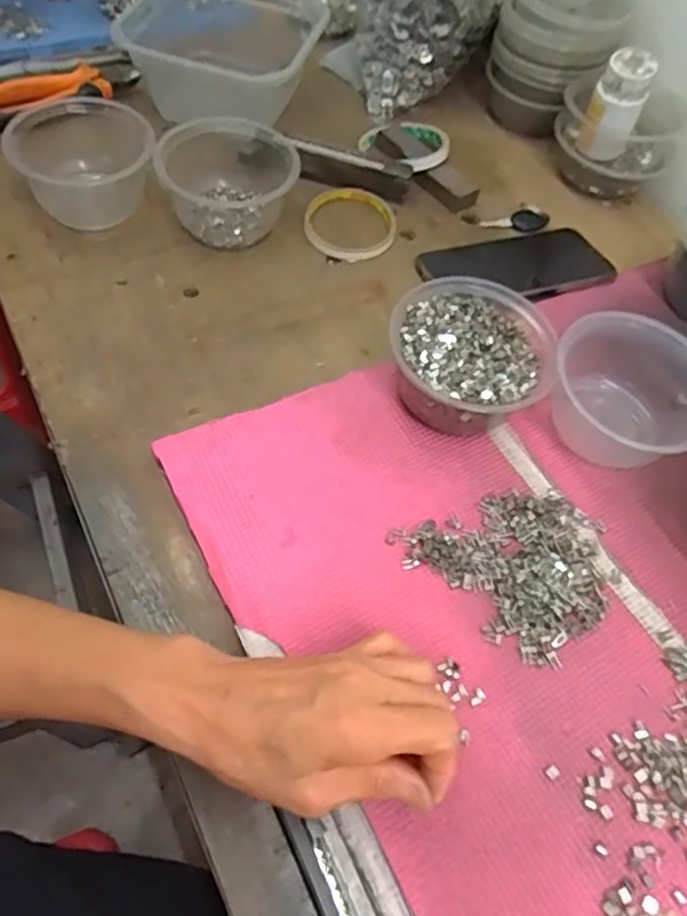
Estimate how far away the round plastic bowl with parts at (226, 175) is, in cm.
58.1
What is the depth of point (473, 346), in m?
0.447
